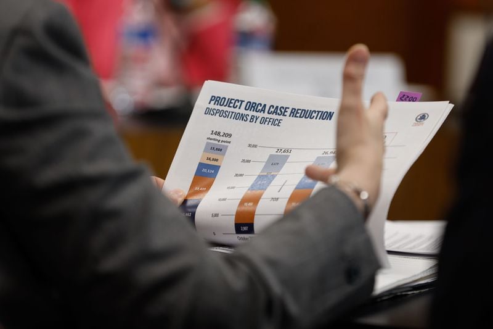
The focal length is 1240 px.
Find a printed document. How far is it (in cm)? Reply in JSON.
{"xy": [276, 155], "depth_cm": 115.4}
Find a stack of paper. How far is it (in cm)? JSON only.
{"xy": [410, 257], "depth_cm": 118.1}
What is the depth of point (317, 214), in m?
0.998
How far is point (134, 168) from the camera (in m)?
0.961
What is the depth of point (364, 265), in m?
1.000
